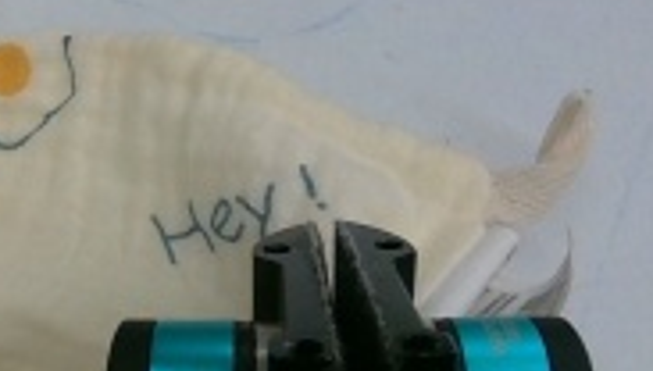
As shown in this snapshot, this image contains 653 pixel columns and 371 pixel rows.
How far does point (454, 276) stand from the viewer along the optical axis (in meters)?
0.13

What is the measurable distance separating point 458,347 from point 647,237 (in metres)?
0.10

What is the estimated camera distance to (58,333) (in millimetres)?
111

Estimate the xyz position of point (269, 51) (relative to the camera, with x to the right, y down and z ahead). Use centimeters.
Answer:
(-1.3, -2.9, 17.5)

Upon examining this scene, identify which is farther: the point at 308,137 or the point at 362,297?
the point at 308,137

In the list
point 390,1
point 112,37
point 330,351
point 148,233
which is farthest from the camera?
point 390,1

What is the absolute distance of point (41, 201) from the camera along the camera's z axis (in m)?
0.13

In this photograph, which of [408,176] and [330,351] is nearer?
[330,351]

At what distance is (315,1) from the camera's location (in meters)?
0.19

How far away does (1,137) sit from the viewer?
0.14 metres

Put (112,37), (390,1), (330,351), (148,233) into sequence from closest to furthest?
(330,351)
(148,233)
(112,37)
(390,1)

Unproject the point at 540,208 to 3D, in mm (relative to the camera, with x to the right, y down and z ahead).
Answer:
(43, 5, 165)

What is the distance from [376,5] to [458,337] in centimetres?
12.4

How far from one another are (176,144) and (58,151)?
22 mm

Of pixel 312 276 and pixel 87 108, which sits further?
pixel 87 108

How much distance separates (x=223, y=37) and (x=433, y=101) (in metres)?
0.05

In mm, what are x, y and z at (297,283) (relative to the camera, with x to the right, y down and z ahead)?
(-4, 12, 92)

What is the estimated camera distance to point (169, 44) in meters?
0.15

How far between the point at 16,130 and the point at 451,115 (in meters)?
0.09

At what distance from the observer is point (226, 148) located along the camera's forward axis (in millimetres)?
133

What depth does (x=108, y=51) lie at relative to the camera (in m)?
0.15

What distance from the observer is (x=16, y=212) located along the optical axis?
126 mm

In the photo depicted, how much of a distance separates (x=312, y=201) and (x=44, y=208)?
0.04m
